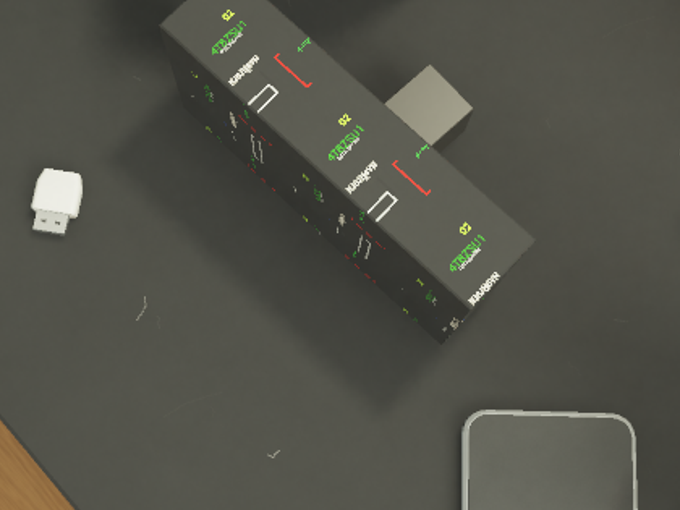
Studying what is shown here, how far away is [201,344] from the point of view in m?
0.460

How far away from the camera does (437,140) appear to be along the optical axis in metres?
0.456

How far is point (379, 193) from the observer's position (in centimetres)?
39.0

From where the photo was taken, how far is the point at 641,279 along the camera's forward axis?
0.473 meters

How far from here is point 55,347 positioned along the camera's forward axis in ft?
1.503

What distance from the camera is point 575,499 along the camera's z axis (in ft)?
1.449

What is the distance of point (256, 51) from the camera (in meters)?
0.401

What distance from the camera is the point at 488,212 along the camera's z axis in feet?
1.277

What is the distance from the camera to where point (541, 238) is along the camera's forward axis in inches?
18.75
